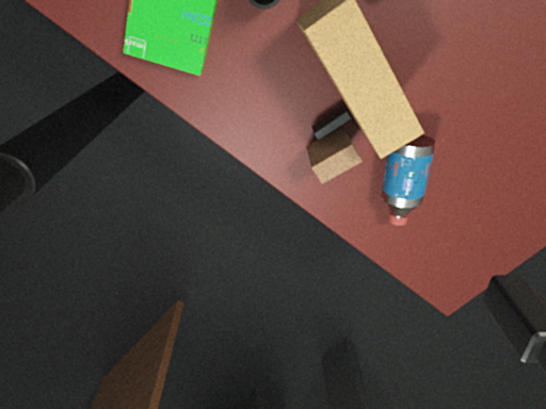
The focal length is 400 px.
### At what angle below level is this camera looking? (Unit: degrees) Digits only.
61

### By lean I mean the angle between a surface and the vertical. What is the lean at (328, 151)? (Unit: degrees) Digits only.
1

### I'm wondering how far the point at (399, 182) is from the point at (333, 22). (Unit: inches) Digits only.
11

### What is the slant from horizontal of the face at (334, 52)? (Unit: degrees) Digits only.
0

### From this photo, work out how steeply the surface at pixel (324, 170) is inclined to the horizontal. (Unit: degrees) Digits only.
0

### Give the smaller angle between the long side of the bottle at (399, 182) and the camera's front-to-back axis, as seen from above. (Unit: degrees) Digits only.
3

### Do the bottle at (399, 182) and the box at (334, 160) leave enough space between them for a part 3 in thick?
No.

